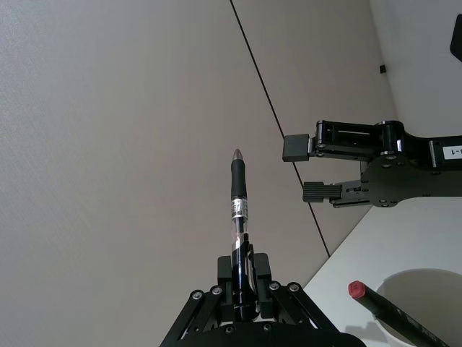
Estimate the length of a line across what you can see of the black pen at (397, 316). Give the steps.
True size ≈ 1.7 cm
Edge pixels: (390, 327), (402, 310)
Size in the image = sqrt((402 - 390)^2 + (327 - 310)^2) = 21 px
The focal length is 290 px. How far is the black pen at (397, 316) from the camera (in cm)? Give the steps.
Distance = focal length * true size / size in the image = 290 * 1.7 / 21 = 23.5 cm
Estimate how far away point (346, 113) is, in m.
0.603
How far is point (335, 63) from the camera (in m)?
0.589
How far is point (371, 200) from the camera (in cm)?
23.0
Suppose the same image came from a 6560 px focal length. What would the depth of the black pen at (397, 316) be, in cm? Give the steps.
Distance = focal length * true size / size in the image = 6560 * 1.7 / 21 = 531.0 cm
